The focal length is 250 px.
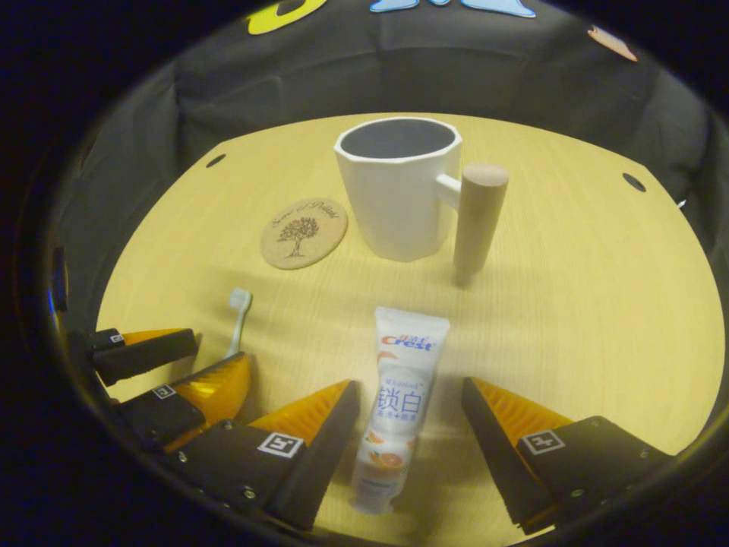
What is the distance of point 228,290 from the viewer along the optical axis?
225mm

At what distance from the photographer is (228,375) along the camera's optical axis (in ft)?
0.448

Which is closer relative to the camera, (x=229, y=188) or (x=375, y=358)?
(x=375, y=358)

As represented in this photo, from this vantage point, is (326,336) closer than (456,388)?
No

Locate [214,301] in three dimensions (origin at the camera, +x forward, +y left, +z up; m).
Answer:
(0.222, 0.161, -0.032)

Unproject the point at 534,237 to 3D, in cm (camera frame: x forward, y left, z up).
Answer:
(18.7, -15.8, 4.1)

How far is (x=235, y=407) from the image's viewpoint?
12.8cm

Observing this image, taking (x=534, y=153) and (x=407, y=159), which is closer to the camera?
(x=407, y=159)

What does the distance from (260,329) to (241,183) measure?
0.283 meters

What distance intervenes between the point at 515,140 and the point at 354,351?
42.2 cm

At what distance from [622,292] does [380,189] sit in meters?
0.248

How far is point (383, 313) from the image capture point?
0.171 metres

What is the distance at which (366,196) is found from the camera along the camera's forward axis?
0.505ft

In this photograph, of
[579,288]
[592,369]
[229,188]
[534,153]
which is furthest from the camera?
[229,188]

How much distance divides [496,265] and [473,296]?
0.039 meters

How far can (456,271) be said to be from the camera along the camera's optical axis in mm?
187

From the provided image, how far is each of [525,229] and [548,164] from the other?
0.579ft

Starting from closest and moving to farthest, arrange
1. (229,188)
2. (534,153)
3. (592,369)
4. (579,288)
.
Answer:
1. (592,369)
2. (579,288)
3. (534,153)
4. (229,188)

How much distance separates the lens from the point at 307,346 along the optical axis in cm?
18.0

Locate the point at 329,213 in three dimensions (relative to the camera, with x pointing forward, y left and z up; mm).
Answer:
(248, 38, 71)

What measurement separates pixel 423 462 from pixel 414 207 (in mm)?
201

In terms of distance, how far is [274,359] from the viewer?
179mm

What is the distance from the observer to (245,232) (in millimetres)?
265
